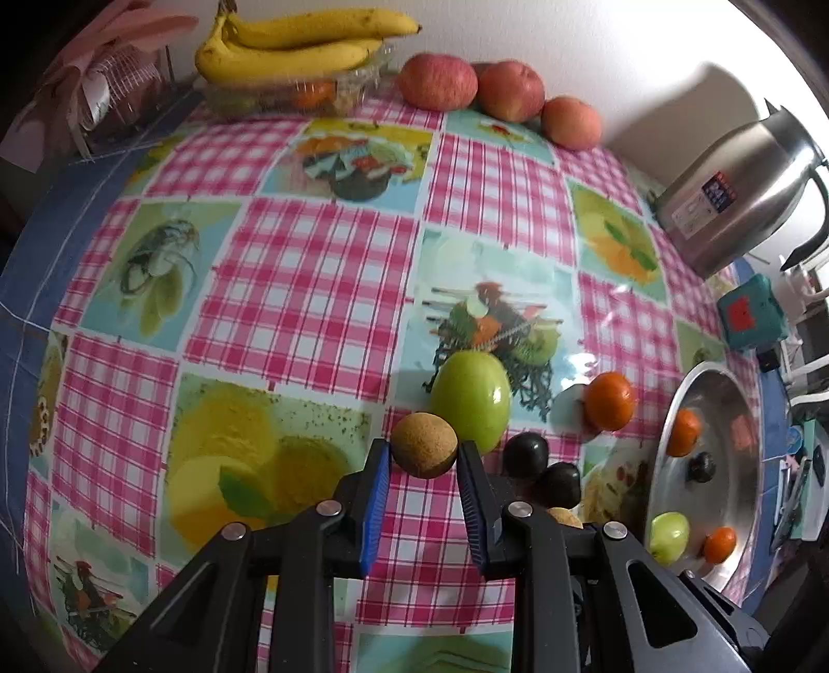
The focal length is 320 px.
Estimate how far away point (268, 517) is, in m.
0.14
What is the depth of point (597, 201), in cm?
24.9
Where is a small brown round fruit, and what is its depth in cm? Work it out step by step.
Pixel: (424, 444)
Edges: (408, 474), (439, 416)
Apparent size = sqrt((439 - 408)^2 + (474 - 416)^2) = 66 px
Physical size ≈ 2.5 cm
Distance from the camera = focal length * physical size / apparent size = 320 * 2.5 / 66 = 12.1 cm
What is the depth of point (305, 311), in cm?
16.8
